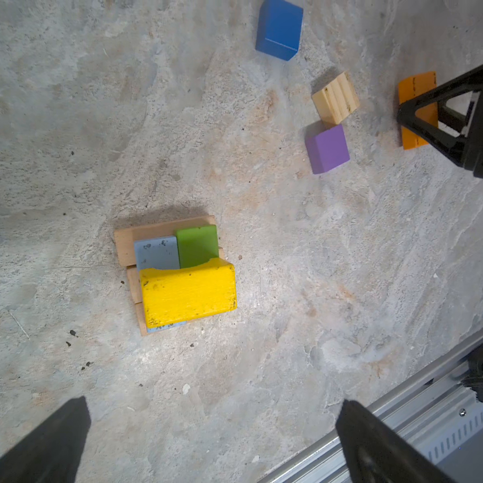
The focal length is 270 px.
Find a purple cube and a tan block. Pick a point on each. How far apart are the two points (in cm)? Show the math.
Purple cube: pixel (328, 149), depth: about 23.0 cm
Tan block: pixel (336, 101), depth: about 22.7 cm
Gap across the image: about 3.7 cm
Depth gap = 23.0 - 22.7 = 0.3 cm
Straight-line distance = sqrt(gap across the image^2 + depth gap^2) = sqrt(3.7^2 + 0.3^2) = 3.7 cm
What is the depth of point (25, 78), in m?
0.172
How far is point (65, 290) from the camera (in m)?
0.197
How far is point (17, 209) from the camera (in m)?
0.181
